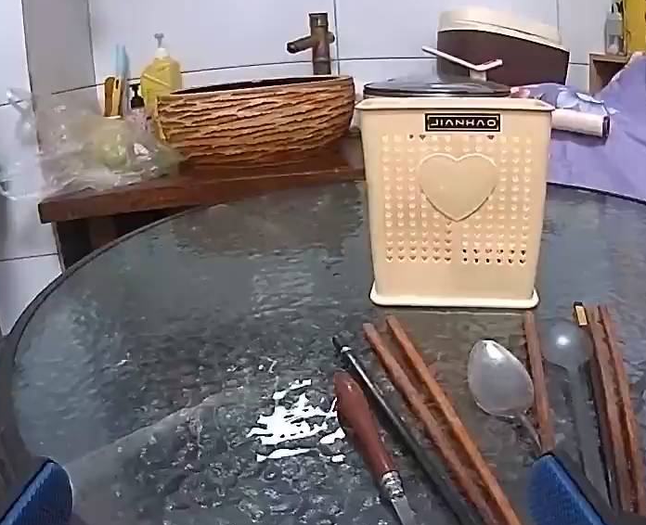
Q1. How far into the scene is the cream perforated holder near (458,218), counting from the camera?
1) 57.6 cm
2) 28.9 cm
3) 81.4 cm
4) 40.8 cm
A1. 4

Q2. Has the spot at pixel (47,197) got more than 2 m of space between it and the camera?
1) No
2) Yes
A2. 1

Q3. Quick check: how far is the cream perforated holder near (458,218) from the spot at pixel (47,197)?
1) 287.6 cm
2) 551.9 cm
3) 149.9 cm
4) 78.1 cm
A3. 4

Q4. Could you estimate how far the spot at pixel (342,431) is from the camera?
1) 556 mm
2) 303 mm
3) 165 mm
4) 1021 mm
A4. 2

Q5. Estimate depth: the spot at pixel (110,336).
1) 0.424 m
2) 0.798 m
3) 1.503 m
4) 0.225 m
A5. 1

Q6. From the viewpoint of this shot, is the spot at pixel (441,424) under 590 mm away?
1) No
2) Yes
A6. 2

